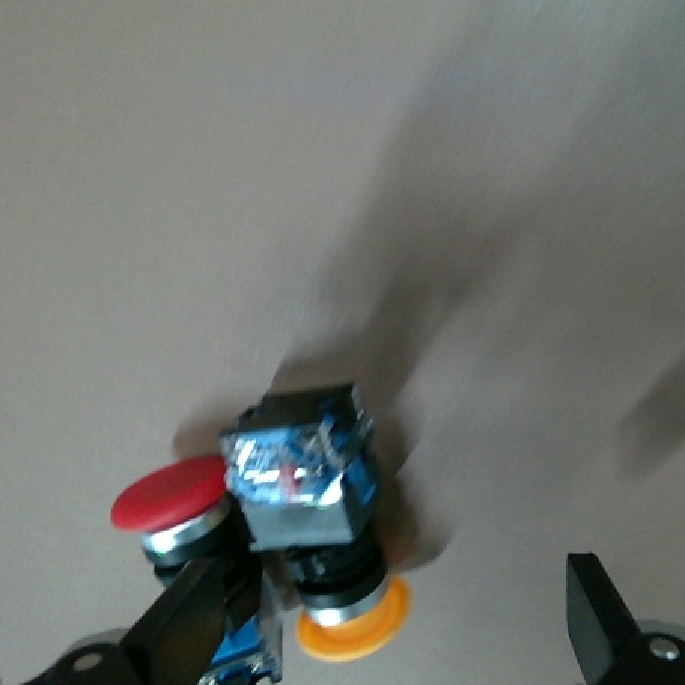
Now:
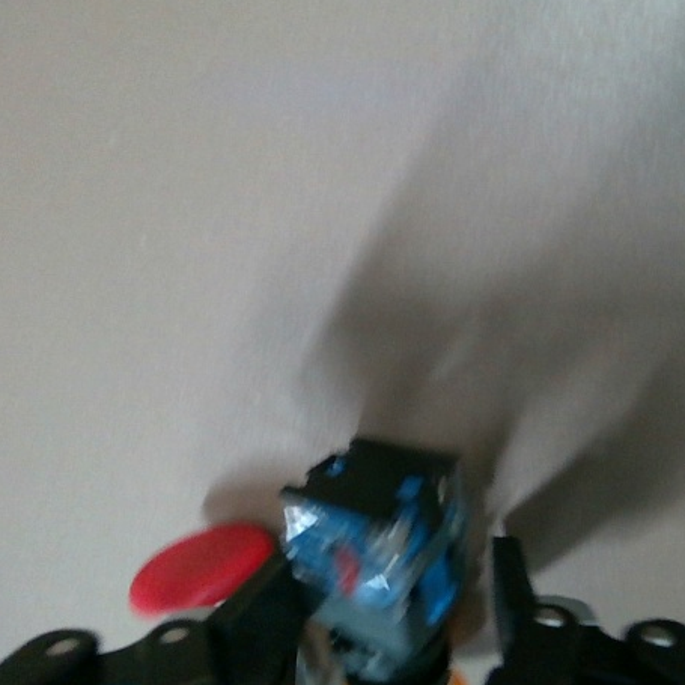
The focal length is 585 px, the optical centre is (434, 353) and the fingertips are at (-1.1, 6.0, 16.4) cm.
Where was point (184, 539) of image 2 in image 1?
[156, 471]
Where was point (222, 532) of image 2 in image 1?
[187, 463]
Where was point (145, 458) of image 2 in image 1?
[118, 402]
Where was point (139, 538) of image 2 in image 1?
[115, 474]
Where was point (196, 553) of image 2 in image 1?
[165, 482]
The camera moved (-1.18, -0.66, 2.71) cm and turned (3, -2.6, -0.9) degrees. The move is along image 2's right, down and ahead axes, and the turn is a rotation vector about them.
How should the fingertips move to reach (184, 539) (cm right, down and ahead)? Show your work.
Same point in image 1: (156, 471)
Lens distortion: small
With the camera's turn undone = (156, 471) rotated by (-3, 2.6, 0.9) degrees = (183, 496)
Shift in y = 496 - 539 = -43 px
Pixels from centre = 496 - 353 = 143 px
Depth = (focal length · move down - pixels from centre · move ahead) / shift = (585 · (-0.66) - 143 · 2.71) / (-43) = (-386.1 - 387.53) / (-43) = -773.63 / (-43) = 18.0 cm
Right of the camera = (x - centre x) · depth / focal length = (184 - 434) · 18.0 / 585 = -7.7 cm
Down from the camera = (y - centre y) · depth / focal length = (539 - 353) · 18.0 / 585 = 5.7 cm
Offset = (right, down, depth) - fingertips = (-7.7, 5.7, 18.0) - (-1.1, 6.0, 16.4) = (-6.6, -0.3, 1.6) cm
Is that point where the fingertips would close? no
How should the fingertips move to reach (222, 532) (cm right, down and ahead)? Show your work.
Same point in image 1: (187, 463)
Lens distortion: small
With the camera's turn undone = (187, 463) rotated by (-3, 2.6, 0.9) degrees = (213, 489)
Shift in y = 489 - 532 = -43 px
Pixels from centre = 489 - 353 = 136 px
Depth = (focal length · move down - pixels from centre · move ahead) / shift = (585 · (-0.66) - 136 · 2.71) / (-43) = (-386.1 - 368.56) / (-43) = -754.66 / (-43) = 17.6 cm
Right of the camera = (x - centre x) · depth / focal length = (222 - 434) · 17.6 / 585 = -6.4 cm
Down from the camera = (y - centre y) · depth / focal length = (532 - 353) · 17.6 / 585 = 5.4 cm
Offset = (right, down, depth) - fingertips = (-6.4, 5.4, 17.6) - (-1.1, 6.0, 16.4) = (-5.3, -0.6, 1.2) cm
Is that point where the fingertips would close? no
